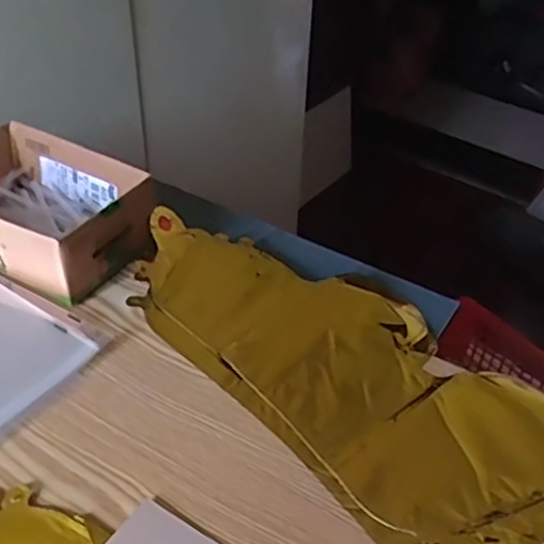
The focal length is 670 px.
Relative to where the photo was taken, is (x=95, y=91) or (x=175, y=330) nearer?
(x=175, y=330)

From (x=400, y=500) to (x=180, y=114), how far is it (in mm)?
1133

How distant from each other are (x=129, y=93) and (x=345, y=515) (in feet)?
2.389

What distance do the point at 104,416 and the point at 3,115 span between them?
0.564 m

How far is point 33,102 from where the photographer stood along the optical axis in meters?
0.916

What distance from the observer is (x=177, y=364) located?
53.8 cm

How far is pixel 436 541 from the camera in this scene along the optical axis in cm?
41.7

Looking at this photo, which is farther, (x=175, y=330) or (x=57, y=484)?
(x=175, y=330)

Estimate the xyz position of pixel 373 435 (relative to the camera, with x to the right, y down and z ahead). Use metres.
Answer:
(0.075, 0.122, 0.484)

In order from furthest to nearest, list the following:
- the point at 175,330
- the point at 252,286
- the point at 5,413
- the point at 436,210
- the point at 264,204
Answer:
the point at 436,210
the point at 264,204
the point at 252,286
the point at 175,330
the point at 5,413

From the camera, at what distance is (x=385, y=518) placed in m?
0.432

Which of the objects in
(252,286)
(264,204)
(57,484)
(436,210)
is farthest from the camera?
(436,210)

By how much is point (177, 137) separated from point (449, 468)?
3.695 ft

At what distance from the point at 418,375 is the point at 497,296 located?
156.1 cm

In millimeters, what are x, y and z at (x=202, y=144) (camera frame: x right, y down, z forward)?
(-149, -274, 1494)

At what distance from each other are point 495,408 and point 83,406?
31.6cm

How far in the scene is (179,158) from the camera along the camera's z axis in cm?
148.1

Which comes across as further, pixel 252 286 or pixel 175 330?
pixel 252 286

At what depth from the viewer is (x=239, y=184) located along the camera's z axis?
1.551 metres

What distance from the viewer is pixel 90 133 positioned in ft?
3.170

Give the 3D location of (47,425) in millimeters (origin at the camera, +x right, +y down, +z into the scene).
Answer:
(-162, 113, 488)

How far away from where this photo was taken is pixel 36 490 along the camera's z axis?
1.458ft

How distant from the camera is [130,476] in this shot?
0.455 m
